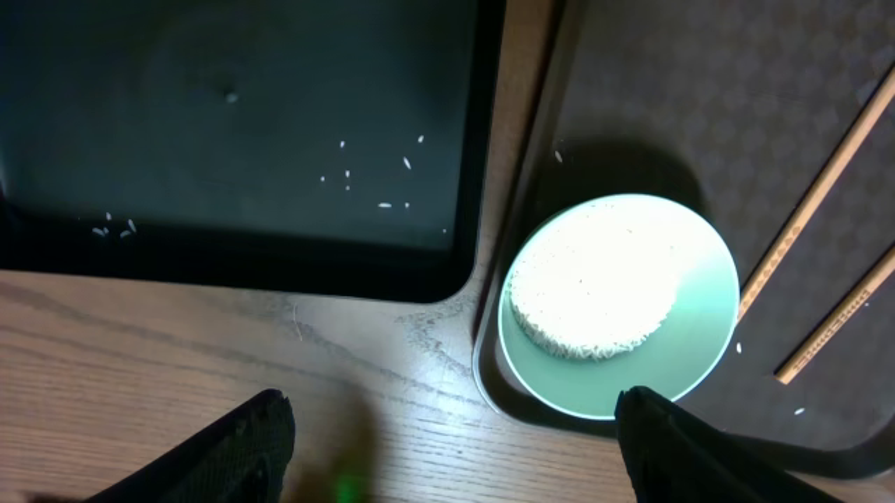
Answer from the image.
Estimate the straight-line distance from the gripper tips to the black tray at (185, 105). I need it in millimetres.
223 millimetres
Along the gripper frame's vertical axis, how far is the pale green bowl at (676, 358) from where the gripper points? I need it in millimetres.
94 millimetres down
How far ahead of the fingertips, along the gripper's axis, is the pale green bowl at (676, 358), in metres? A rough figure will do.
0.13 metres
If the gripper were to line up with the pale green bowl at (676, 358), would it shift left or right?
right
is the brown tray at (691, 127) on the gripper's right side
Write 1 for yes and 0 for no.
1
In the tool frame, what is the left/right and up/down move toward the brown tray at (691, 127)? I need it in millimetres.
129 millimetres right / 26 millimetres up
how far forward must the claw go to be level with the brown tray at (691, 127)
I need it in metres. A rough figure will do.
0.18 metres
